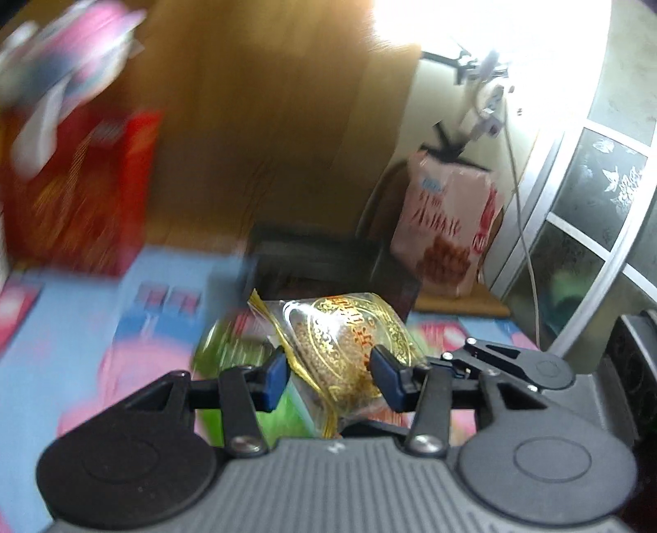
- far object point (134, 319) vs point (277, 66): point (277, 66)
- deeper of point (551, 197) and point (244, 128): point (551, 197)
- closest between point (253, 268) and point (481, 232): point (253, 268)
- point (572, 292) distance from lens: 0.553m
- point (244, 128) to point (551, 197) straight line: 0.695m
